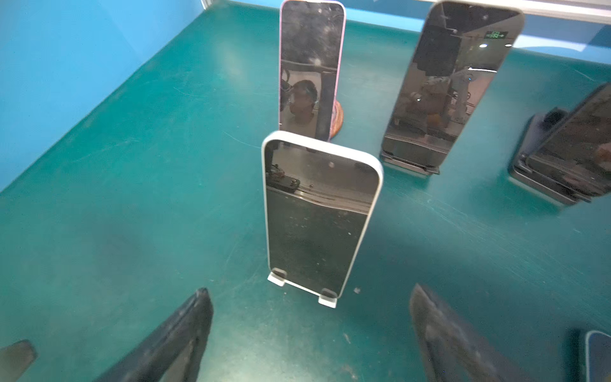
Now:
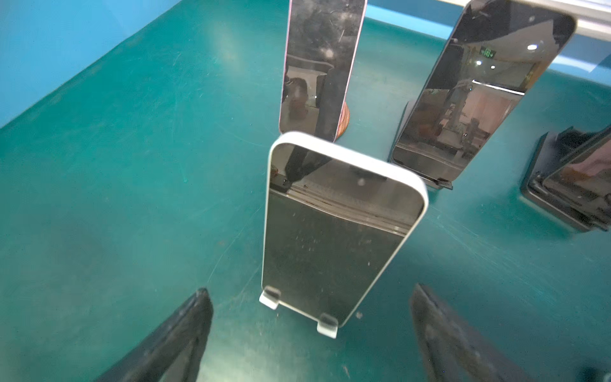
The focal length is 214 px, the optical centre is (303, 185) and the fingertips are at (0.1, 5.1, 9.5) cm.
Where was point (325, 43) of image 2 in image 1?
[313, 54]
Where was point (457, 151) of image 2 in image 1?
[439, 135]
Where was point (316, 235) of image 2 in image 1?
[310, 223]
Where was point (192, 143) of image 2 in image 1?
[204, 151]
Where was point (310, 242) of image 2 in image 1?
[305, 229]
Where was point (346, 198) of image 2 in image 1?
[329, 187]
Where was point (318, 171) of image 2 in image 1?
[302, 164]
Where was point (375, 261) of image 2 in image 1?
[354, 240]
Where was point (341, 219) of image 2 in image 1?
[329, 208]
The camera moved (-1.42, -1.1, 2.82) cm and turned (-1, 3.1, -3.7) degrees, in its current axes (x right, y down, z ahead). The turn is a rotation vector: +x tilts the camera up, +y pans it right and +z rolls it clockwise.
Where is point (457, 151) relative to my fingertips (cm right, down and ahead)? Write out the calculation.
Same point in image 1: (439, 135)
Lens distortion: small
Without the rotation = (439, 135) rotated by (1, -3.1, 3.7) degrees = (427, 141)
Shift in x = 427 - 457 = -30 px
Pixels from centre = 427 - 303 = 124 px
Depth = (focal length * move right - pixels from centre * move ahead) / shift = (214 * (-1.42) - 124 * 2.82) / (-30) = (-303.88 - 349.68) / (-30) = -653.56 / (-30) = 21.8 cm
Right of the camera ≈ 15.7 cm
Down from the camera ≈ -3.2 cm
Offset = (right, down, depth) - fingertips = (15.7, -3.2, 21.8) - (0.1, 5.1, 9.5) = (15.6, -8.3, 12.3) cm
Would closing now pinch that exact spot? no
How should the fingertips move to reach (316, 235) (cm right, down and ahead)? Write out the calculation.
Same point in image 1: (310, 223)
Lens distortion: small, but non-square pixels can throw off triangulation
Depth by eye ≈ 13.3 cm
Right of the camera ≈ 0.8 cm
Down from the camera ≈ 2.9 cm
Offset = (right, down, depth) - fingertips = (0.8, 2.9, 13.3) - (0.1, 5.1, 9.5) = (0.7, -2.2, 3.8) cm
Would closing now pinch that exact spot? no
